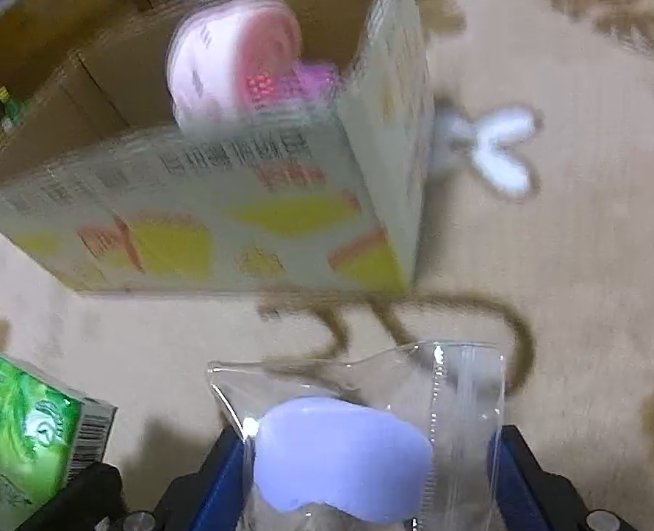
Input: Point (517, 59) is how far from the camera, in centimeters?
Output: 27.5
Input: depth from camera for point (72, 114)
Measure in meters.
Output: 0.282
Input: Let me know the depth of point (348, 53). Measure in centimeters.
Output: 24.8
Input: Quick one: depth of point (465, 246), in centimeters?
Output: 20.7
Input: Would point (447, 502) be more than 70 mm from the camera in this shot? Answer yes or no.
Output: Yes.
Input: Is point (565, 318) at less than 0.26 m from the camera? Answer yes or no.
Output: Yes.
